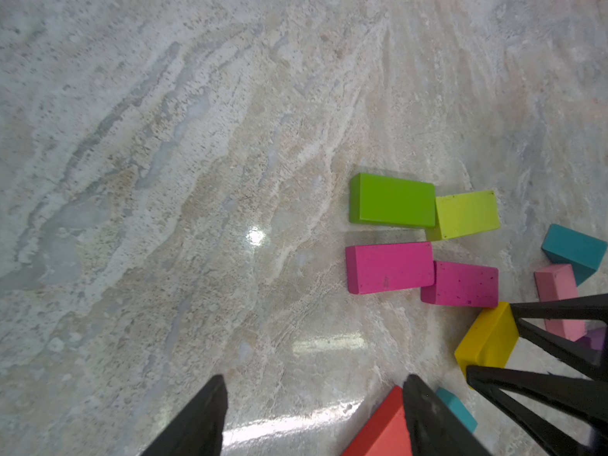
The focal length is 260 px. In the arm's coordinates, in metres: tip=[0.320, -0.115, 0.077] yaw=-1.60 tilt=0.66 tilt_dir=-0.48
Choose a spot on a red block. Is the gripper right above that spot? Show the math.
Red block: at (377, 435)
Going straight down, the gripper lands at: (281, 339)
Offset right in the image ≈ 0.059 m
Offset up in the image ≈ -0.055 m
Image right, in the arm's axes = (cos(yaw), sin(yaw)) = (cos(-1.60), sin(-1.60)) = (-0.029, -1.000)
Image up, in the arm's axes = (-sin(yaw), cos(yaw)) = (1.000, -0.029)
Move = offset right * image right + offset up * image up = 0.059 * (-0.029, -1.000) + (-0.055) * (1.000, -0.029) = (-0.057, -0.057) m
Goal = tip + move = (0.320, -0.115) + (-0.057, -0.057) = (0.263, -0.172) m
Distance to move = sqrt((-0.057)^2 + (-0.057)^2) = 0.081 m
Lined up (within 0.02 m)? 0.081 >= 0.02, so no
